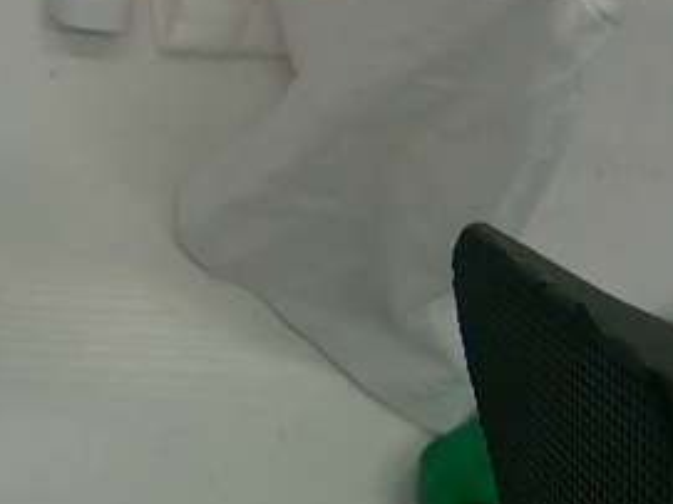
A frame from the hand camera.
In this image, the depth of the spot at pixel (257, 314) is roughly 39.2 cm.
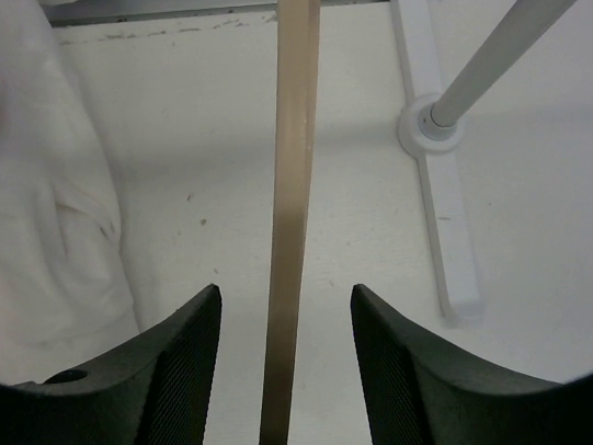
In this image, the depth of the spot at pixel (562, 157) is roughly 43.2 cm.
